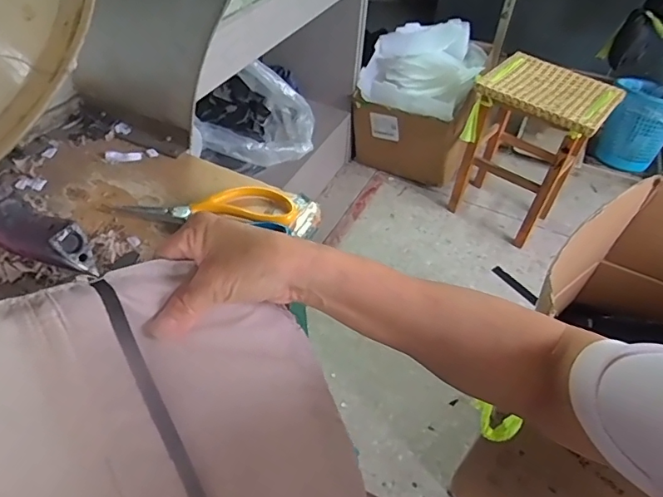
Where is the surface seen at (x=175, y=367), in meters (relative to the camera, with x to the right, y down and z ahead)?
(-0.101, 0.077, 0.320)

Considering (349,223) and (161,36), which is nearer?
(161,36)

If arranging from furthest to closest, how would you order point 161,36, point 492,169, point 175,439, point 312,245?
point 492,169
point 161,36
point 312,245
point 175,439

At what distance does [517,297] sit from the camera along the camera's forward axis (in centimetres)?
153.7

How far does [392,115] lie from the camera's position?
1699 mm

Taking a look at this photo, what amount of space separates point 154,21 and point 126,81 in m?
0.10

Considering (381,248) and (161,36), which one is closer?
(161,36)

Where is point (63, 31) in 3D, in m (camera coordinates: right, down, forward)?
(-0.128, -0.104, 0.238)

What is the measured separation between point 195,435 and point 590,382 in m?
0.25

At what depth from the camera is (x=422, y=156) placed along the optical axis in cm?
181.0

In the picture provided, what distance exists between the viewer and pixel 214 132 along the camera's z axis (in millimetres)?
1195

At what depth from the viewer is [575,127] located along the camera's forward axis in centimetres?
130.5

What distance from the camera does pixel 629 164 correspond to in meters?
1.96

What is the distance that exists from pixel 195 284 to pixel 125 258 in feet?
0.57

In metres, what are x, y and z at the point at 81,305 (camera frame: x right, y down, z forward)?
(-0.152, 0.035, 0.302)

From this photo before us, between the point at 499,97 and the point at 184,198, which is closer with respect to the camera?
the point at 184,198

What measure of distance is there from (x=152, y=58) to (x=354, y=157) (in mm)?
1441

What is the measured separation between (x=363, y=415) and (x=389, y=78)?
1.14 metres

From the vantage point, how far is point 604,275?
1.11 m

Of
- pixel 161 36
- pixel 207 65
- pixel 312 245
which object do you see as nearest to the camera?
pixel 312 245

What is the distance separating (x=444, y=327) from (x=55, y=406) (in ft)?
0.81

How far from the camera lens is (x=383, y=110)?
67.11 inches

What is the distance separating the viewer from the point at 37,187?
0.53m
